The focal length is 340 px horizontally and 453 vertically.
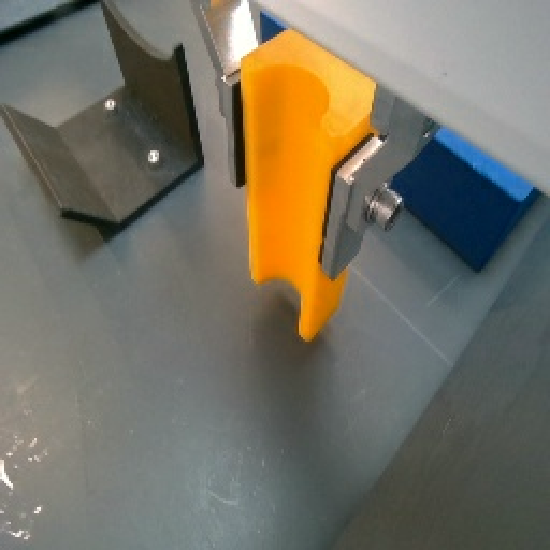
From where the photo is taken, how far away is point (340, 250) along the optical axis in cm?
13.4

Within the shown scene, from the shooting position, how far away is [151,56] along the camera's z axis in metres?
0.24

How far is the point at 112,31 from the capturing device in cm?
28.1

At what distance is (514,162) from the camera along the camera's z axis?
0.208ft

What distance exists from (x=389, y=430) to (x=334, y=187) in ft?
0.36

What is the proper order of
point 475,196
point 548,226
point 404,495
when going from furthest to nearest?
point 548,226 > point 475,196 > point 404,495

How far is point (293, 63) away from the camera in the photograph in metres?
0.13

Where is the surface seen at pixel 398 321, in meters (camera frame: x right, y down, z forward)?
(0.080, 0.020, 0.207)

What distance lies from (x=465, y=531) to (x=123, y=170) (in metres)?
0.27

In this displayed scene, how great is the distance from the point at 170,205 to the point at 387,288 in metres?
0.16

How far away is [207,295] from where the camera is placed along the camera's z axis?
0.22 metres

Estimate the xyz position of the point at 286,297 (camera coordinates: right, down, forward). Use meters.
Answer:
(0.012, 0.010, 0.217)

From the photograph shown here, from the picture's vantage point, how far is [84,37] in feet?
1.24

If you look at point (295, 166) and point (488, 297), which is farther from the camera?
point (488, 297)

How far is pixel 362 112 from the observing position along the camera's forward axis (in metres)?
0.12

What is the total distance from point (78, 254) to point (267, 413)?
16.1cm

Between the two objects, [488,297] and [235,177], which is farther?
[488,297]

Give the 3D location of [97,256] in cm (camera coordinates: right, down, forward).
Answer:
(-12.1, -1.1, 23.7)

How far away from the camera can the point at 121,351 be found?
0.669 feet

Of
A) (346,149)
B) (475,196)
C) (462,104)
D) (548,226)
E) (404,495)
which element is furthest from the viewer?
(548,226)

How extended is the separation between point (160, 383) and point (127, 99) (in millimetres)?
215

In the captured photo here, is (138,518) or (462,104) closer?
(462,104)

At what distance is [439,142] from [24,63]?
1.356 ft
